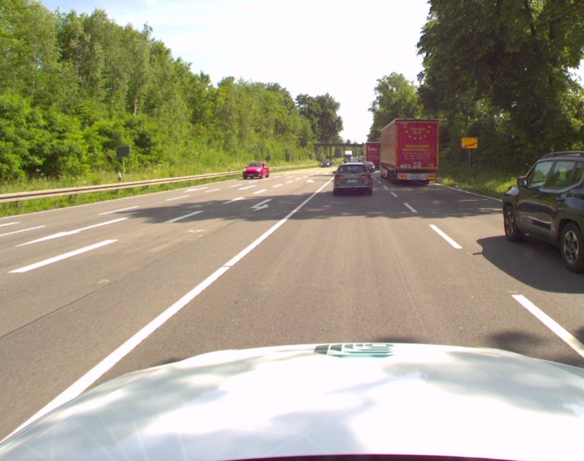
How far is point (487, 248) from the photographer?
816 centimetres

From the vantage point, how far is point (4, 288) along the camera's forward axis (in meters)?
7.08

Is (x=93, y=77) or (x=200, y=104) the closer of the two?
(x=93, y=77)

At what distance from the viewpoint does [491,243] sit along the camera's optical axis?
8.61 metres

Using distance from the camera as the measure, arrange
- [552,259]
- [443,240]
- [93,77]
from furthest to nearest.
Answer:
[93,77]
[443,240]
[552,259]

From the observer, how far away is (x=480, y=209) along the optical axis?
47.1ft

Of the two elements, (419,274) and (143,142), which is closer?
(419,274)

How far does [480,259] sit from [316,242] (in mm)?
3235

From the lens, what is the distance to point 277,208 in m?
16.8

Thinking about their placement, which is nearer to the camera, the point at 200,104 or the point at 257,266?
the point at 257,266

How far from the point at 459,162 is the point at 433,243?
36.7m

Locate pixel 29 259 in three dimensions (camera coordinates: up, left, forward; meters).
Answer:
(-0.44, 4.54, 9.39)

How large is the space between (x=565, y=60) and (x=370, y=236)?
1621 cm

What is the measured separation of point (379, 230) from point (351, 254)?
9.28 feet

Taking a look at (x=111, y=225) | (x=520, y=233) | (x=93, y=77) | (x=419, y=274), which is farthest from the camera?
(x=93, y=77)

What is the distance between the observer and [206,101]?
70.7 metres

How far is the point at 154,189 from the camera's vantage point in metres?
33.2

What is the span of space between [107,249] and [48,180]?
906 inches

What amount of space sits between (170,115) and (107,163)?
17.0m

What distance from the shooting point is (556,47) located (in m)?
17.5

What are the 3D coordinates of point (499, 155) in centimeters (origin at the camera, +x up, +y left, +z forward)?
(526, -1504, 3325)

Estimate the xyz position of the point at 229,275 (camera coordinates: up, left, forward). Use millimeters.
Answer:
(-578, 792, 6958)

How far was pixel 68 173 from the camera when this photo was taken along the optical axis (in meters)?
30.1
